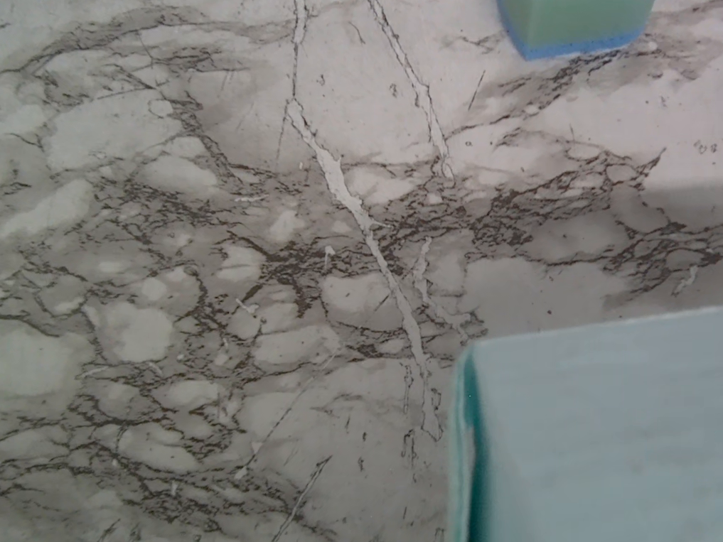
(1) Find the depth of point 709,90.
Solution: 197 millimetres from the camera.
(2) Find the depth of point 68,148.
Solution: 254 millimetres from the camera.
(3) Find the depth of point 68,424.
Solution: 205 millimetres from the camera.
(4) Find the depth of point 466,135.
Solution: 214 millimetres from the camera.
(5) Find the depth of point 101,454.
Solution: 198 millimetres from the camera.
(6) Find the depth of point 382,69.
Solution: 236 millimetres from the camera.
